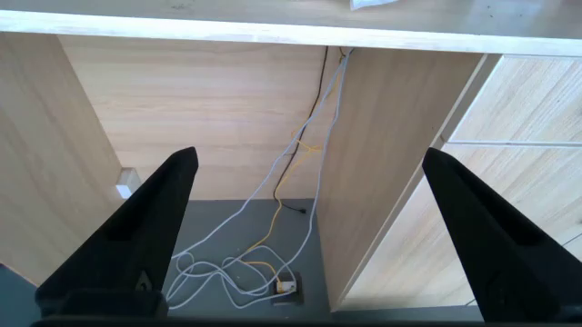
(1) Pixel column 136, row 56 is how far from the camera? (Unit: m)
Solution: 0.786m, roughly.
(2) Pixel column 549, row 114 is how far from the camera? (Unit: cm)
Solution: I'd estimate 34.6cm.
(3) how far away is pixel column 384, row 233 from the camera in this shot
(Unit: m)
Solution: Roughly 0.595m.
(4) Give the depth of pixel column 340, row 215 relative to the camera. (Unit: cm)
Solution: Estimated at 89.2cm.
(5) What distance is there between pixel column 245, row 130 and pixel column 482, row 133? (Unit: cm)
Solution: approx 73.2cm
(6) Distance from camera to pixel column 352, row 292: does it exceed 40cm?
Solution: Yes.
